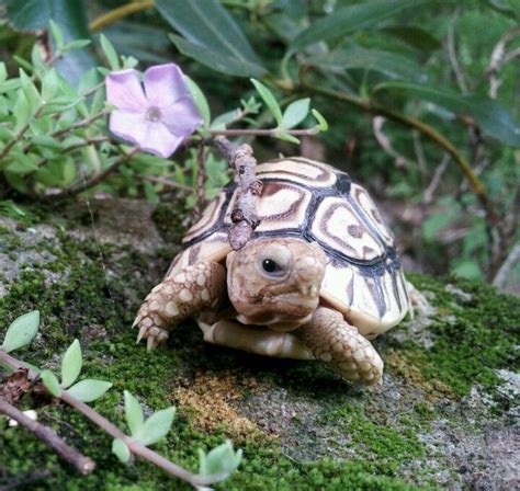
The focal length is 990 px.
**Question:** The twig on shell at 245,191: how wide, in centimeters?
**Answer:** roughly 0.4 centimeters

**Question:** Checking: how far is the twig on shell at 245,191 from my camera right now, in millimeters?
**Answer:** roughly 184 millimeters

